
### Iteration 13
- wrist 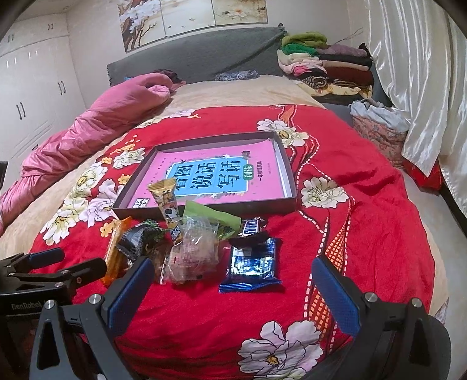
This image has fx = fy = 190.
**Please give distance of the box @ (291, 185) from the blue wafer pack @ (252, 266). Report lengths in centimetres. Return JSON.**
{"value_cm": 14.5}

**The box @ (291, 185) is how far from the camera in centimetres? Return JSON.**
{"value_cm": 28.5}

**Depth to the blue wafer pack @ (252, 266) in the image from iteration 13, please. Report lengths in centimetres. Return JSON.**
{"value_cm": 19.5}


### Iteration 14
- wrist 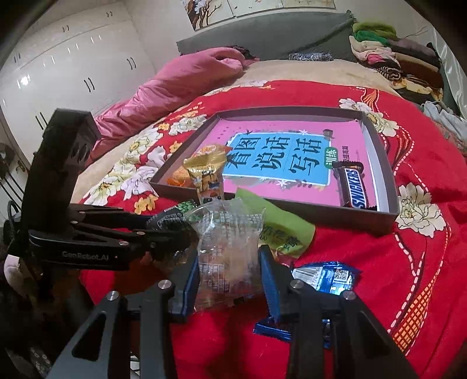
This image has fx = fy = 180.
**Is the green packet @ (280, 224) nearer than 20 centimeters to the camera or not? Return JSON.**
{"value": true}

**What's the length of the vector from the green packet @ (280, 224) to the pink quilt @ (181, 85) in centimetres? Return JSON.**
{"value_cm": 79.9}

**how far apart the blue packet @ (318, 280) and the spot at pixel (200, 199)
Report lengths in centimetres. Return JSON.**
{"value_cm": 11.6}

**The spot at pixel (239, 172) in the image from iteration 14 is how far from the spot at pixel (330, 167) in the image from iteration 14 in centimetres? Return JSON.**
{"value_cm": 12.2}


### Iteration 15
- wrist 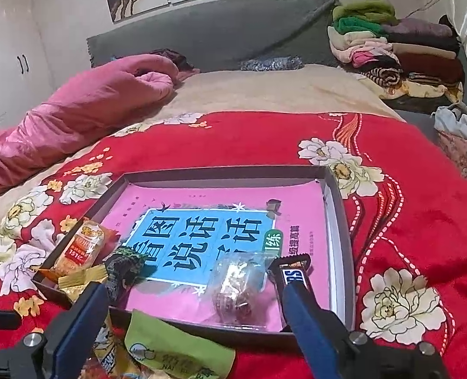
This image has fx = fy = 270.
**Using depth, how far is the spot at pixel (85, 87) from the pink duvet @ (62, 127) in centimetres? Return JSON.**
{"value_cm": 15.5}


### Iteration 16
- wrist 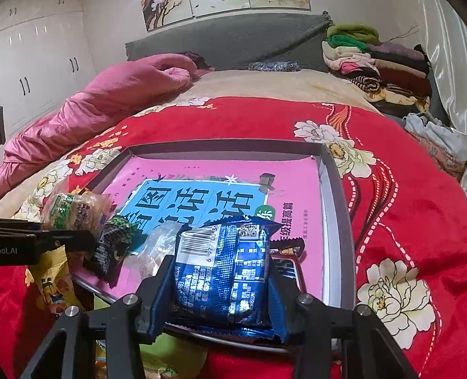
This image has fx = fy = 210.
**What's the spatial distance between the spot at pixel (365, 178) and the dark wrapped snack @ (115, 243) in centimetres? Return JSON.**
{"value_cm": 28.4}

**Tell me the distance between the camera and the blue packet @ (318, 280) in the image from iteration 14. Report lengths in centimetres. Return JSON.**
{"value_cm": 11.1}

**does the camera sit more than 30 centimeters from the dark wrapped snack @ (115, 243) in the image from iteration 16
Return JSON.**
{"value": false}

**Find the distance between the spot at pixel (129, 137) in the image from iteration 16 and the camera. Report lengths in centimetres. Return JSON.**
{"value_cm": 42.9}

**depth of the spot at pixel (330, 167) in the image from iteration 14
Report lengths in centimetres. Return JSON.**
{"value_cm": 19.9}

